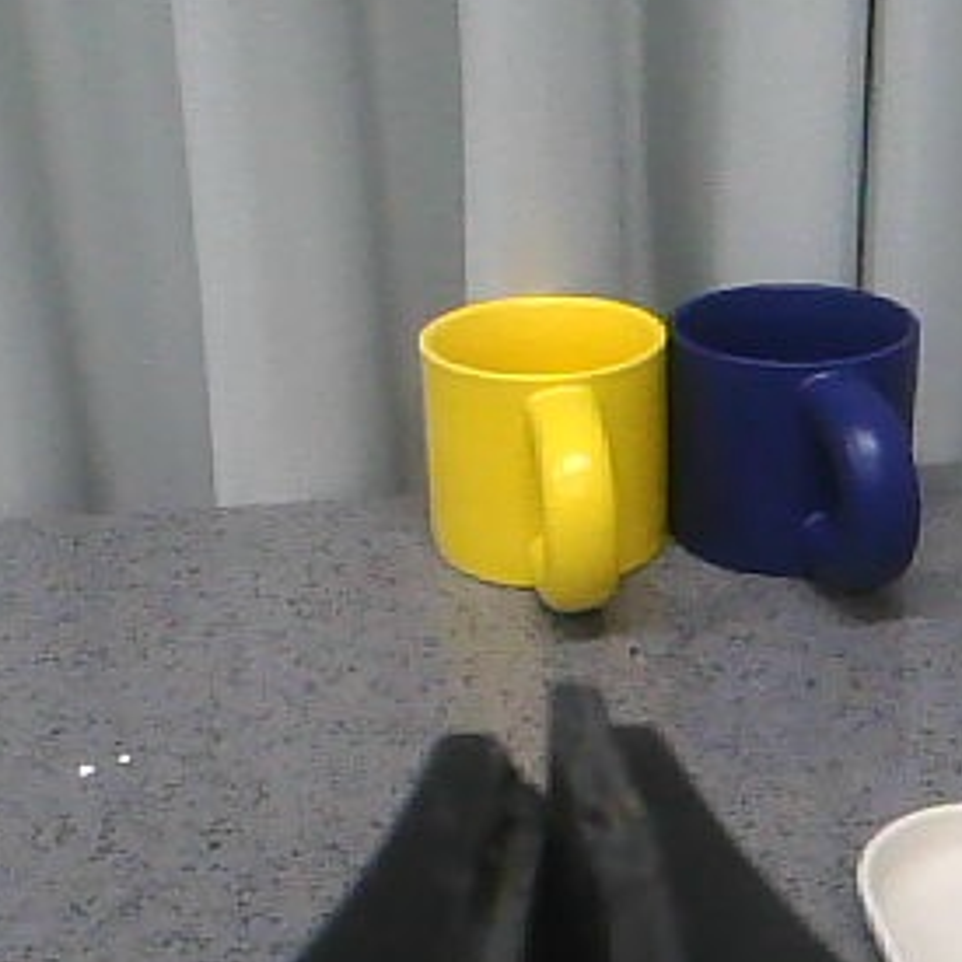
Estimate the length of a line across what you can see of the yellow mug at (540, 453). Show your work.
True size ≈ 8.3 cm
Edges: (427, 456), (661, 450)
Size in the image = √((661 − 427)² + (456 − 450)²) = 234 px
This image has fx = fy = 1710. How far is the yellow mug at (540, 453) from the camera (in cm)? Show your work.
Distance from the camera = focal length × true size / size in the image = 1710 × 8.3 / 234 = 60.7 cm
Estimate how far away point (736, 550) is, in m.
0.606
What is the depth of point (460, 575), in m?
0.614
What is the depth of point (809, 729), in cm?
51.2
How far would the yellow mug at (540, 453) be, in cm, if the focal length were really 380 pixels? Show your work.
Distance from the camera = focal length × true size / size in the image = 380 × 8.3 / 234 = 13.5 cm
